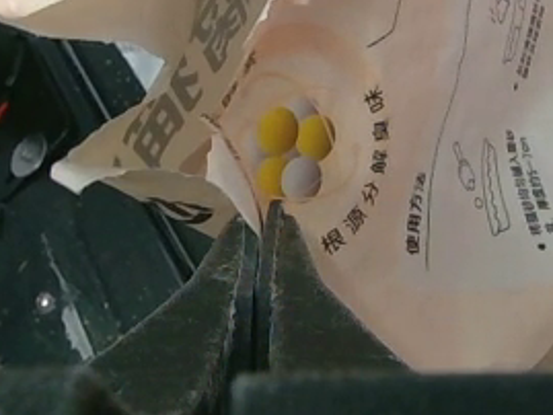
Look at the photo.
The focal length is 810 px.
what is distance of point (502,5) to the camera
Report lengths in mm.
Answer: Approx. 162 millimeters.
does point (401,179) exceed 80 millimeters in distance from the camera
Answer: Yes.
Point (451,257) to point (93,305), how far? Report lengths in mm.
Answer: Approx. 309 millimeters.
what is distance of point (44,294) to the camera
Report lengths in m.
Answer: Approx. 0.451 meters.
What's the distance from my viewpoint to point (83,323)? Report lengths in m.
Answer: Approx. 0.429 meters.
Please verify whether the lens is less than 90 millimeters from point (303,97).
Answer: No.
